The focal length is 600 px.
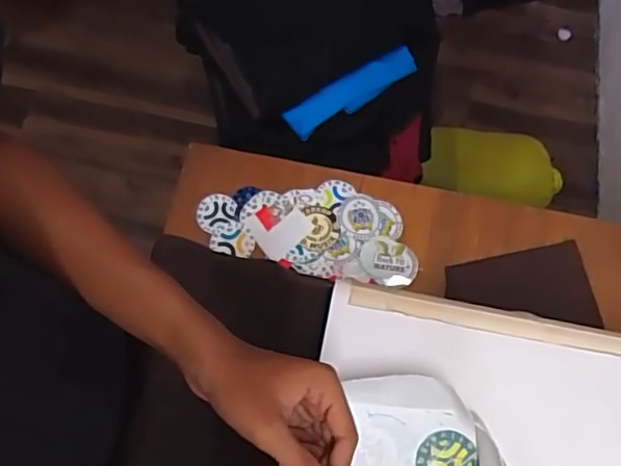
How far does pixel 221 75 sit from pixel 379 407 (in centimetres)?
68.4

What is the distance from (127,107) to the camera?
1762mm

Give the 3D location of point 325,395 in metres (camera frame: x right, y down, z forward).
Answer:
(0.010, 0.114, 0.422)

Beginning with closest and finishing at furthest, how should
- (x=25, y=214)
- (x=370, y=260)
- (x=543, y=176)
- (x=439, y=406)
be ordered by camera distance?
(x=25, y=214) < (x=439, y=406) < (x=370, y=260) < (x=543, y=176)

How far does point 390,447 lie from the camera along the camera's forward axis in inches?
21.81

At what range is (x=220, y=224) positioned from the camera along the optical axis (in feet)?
2.609

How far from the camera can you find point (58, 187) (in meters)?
0.439

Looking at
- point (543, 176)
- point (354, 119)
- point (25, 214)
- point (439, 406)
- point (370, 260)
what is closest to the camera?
point (25, 214)

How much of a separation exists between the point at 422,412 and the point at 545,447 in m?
0.119

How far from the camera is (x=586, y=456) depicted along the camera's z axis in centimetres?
56.2

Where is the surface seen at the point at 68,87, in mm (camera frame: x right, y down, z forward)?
(-705, -422, 1761)

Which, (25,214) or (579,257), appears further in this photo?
(579,257)

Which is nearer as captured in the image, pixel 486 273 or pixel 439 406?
pixel 439 406

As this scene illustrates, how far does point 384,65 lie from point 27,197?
74.3 centimetres

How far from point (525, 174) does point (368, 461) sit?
1136mm

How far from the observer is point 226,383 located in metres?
0.405

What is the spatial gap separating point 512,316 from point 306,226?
0.297 m

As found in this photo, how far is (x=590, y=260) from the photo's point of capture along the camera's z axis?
0.796 meters

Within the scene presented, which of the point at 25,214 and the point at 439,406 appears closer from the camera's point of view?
the point at 25,214

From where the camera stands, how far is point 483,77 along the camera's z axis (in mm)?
1900

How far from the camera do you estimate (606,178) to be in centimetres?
183.2

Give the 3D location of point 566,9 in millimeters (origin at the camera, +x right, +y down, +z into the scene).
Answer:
(819, -714, 1949)

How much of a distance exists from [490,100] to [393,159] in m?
0.989
